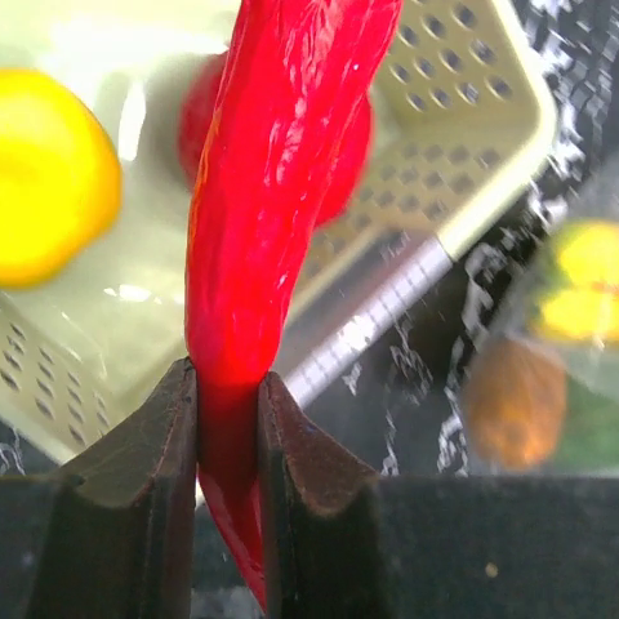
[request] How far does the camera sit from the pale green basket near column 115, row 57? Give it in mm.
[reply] 222
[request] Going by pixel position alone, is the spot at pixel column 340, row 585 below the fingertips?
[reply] yes
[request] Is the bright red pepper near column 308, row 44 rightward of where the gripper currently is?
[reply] yes
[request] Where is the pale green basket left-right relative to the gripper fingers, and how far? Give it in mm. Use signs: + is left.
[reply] 46
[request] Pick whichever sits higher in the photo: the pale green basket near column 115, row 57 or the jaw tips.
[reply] the pale green basket near column 115, row 57
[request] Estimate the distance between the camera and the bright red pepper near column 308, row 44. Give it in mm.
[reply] 101
